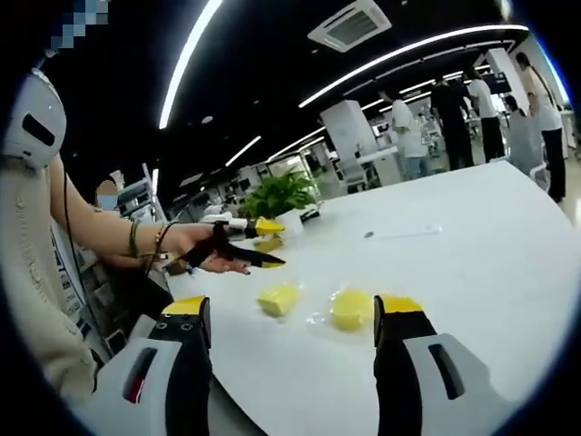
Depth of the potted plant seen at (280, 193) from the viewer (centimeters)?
90.1 centimeters
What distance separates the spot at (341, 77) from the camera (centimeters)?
320.3 centimeters
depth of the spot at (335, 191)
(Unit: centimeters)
502.4 centimeters
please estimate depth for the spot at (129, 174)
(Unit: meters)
3.041 meters
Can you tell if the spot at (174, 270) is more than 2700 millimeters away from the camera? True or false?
False
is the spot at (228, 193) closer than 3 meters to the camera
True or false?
False
